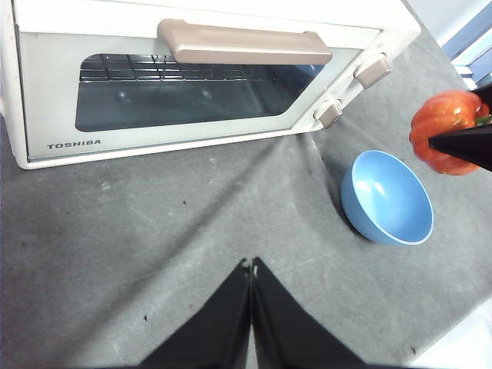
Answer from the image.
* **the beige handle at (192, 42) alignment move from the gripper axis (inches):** left 1.4 and up 3.1
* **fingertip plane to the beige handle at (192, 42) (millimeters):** 120
